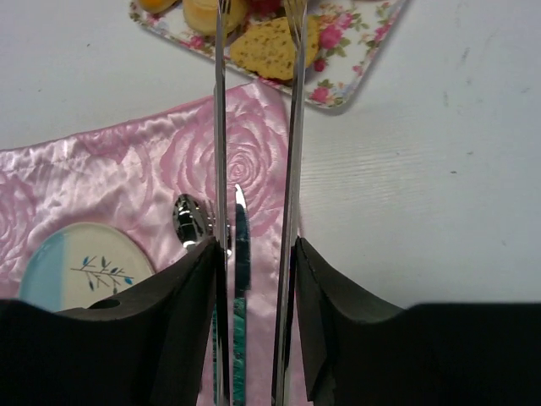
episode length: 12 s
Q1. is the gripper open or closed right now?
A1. Open

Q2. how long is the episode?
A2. 12 s

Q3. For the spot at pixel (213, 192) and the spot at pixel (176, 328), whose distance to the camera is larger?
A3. the spot at pixel (213, 192)

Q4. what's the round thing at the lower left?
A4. It's a small plate with a blue leafy sprig on it.

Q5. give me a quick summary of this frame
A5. A wrist-camera view of a white table with a floral tray of food-like items at the top, a pink rose-patterned cloth, a round plate with a leaf sprig design, and a knife and spoon seen between the gripper fingers.

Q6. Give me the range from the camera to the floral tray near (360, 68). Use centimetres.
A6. 32.5cm

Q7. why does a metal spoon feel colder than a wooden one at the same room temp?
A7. Metal conducts heat away from your hand faster than wood does.

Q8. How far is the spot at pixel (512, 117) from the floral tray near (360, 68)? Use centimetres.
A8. 14.2cm

